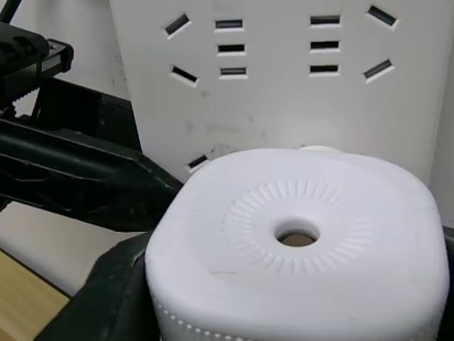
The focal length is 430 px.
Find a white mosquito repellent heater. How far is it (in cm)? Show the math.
Position in the image: (298, 297)
Edges: (147, 275), (439, 326)
Span in pixels = √((439 - 147)² + (326 - 275)²) = 296 px
Actual span ≈ 5.0 cm
Distance = focal length · actual span / span in pixels = 430 · 5.0 / 296 = 7.3 cm
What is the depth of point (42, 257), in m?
0.402
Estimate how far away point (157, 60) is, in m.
0.117
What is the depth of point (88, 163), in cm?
12.7
